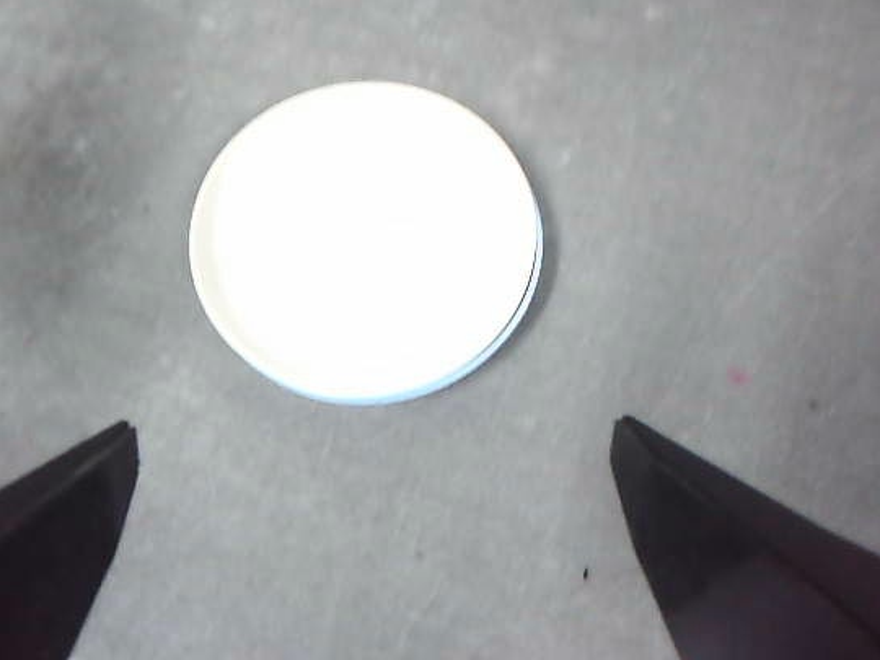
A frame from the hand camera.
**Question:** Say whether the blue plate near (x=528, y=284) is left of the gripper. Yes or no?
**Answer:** No.

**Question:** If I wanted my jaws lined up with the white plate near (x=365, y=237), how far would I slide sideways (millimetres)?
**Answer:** 6 millimeters to the left.

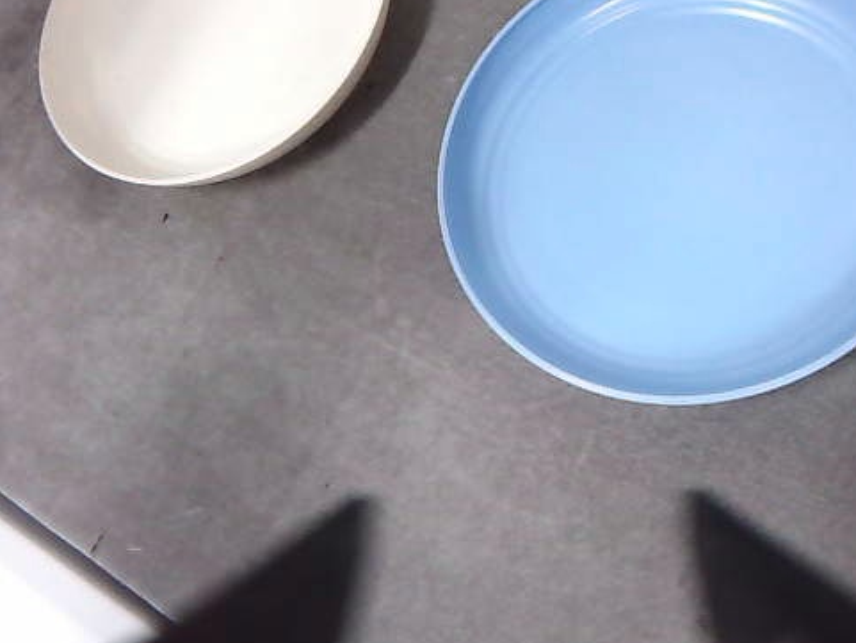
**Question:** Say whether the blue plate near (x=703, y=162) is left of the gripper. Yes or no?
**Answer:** No.

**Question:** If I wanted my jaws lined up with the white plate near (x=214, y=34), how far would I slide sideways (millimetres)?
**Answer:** 160 millimeters to the left.

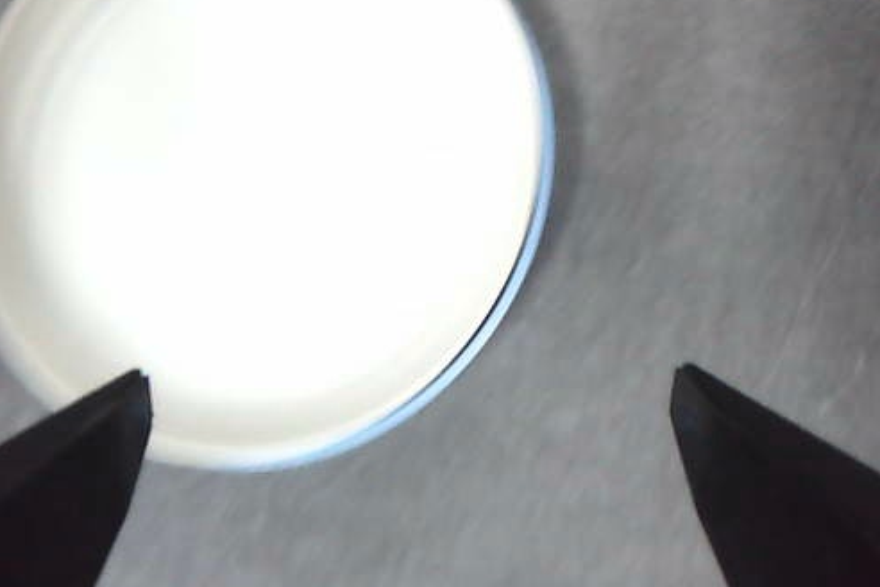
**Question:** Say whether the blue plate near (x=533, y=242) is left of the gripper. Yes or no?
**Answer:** No.

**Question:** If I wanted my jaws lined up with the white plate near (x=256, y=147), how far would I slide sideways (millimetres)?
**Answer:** 60 millimeters to the left.

